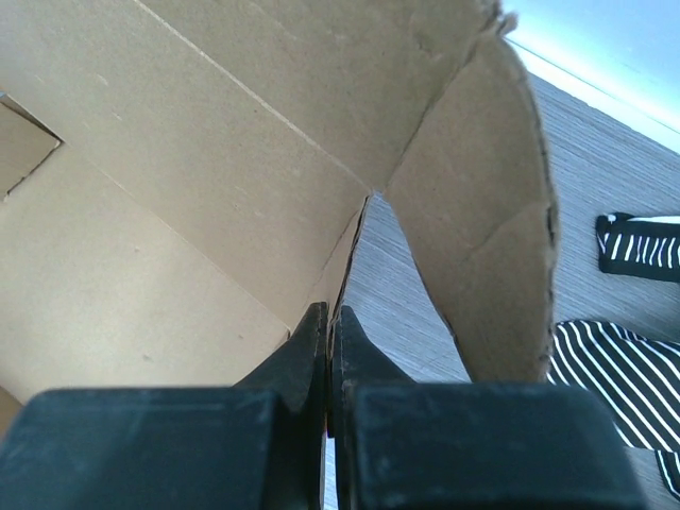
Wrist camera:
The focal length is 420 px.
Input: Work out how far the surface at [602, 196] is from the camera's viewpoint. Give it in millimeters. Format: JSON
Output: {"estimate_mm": 354}
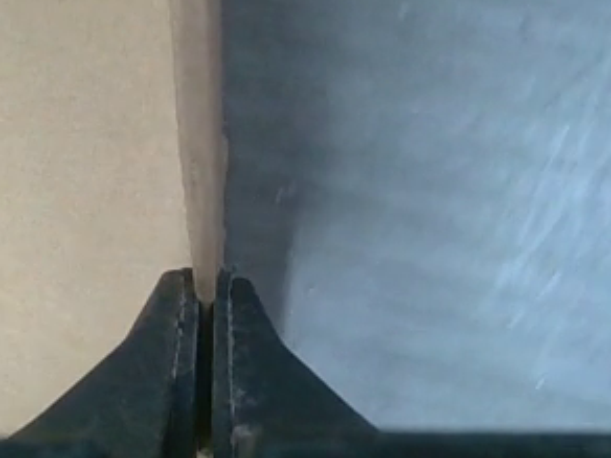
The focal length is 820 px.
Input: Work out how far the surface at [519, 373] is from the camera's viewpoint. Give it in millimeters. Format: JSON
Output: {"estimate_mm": 194}
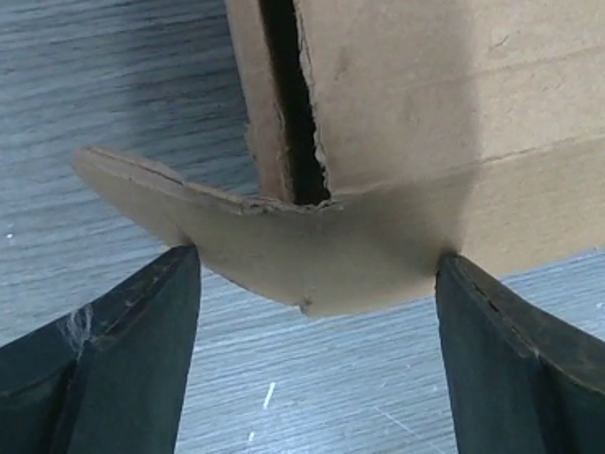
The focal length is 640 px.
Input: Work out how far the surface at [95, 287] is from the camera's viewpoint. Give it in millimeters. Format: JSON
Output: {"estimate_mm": 183}
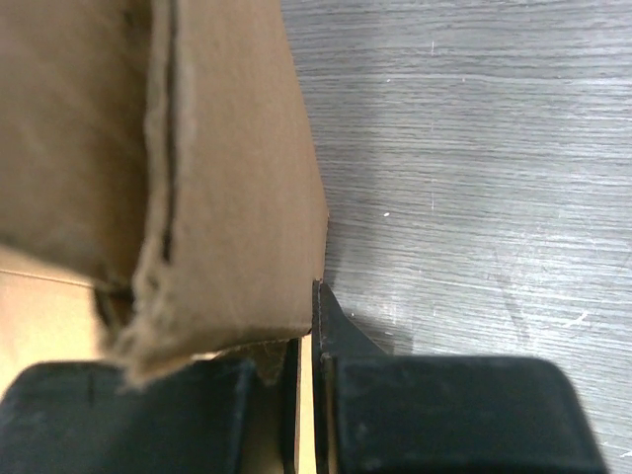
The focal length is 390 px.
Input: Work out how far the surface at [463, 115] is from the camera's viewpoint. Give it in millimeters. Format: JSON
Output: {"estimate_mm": 179}
